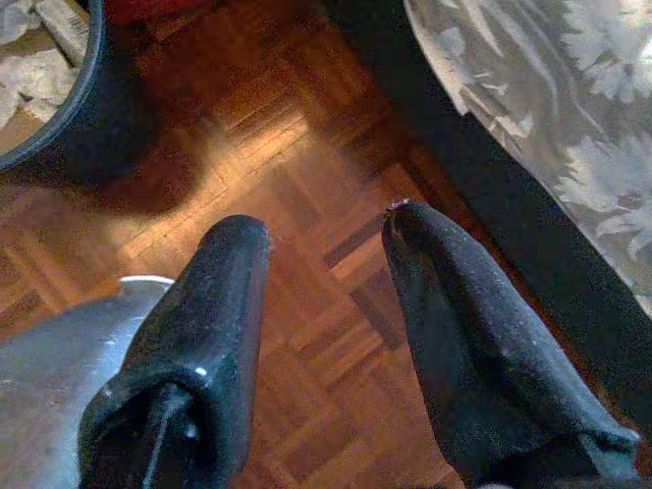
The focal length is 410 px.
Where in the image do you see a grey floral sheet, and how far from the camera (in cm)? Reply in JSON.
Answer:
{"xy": [550, 111], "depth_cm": 40.7}

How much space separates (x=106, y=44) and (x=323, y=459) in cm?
63.4

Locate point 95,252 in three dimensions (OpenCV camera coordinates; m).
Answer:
(-0.349, 0.018, 0.626)

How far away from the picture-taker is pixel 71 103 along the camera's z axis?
351 millimetres

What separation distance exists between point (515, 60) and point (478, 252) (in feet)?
1.335

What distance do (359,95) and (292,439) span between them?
569mm

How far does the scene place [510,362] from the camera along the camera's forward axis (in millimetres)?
56

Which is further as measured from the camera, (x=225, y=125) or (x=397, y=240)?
(x=225, y=125)

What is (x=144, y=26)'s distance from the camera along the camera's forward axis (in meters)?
0.638

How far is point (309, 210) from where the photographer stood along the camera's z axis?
0.666 m

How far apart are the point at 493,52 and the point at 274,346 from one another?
0.501m

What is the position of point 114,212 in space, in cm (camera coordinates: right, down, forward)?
(-32.3, -4.3, 63.2)

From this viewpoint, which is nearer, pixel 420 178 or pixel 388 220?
pixel 388 220

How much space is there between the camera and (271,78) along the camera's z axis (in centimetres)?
66.6

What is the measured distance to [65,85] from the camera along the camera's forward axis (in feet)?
1.613

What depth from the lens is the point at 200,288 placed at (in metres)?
0.064

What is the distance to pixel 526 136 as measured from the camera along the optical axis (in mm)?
452

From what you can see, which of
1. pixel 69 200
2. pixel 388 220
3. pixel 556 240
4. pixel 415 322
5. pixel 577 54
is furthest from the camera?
pixel 69 200
